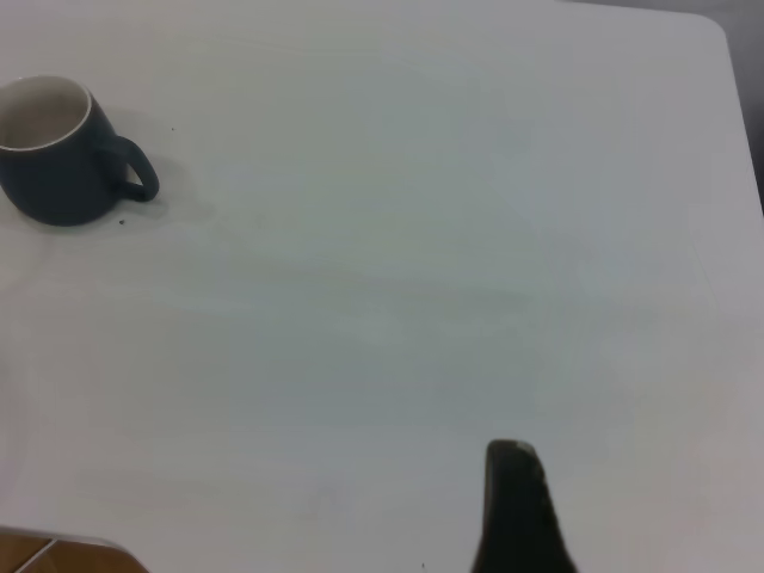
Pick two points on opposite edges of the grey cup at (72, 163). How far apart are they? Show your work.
Physical size ≈ 10.8 cm
Edge pixels: (40, 75), (93, 220)
Apparent size = √((93 − 40)² + (220 − 75)²) = 154 px
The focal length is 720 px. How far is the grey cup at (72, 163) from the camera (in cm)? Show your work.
Distance = focal length × physical size / apparent size = 720 × 10.8 / 154 = 50.5 cm
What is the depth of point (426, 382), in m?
0.494
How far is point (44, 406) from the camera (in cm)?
48.4
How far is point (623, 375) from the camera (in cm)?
49.7
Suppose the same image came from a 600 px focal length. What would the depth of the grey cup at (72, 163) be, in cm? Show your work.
Distance = focal length × physical size / apparent size = 600 × 10.8 / 154 = 42.1 cm
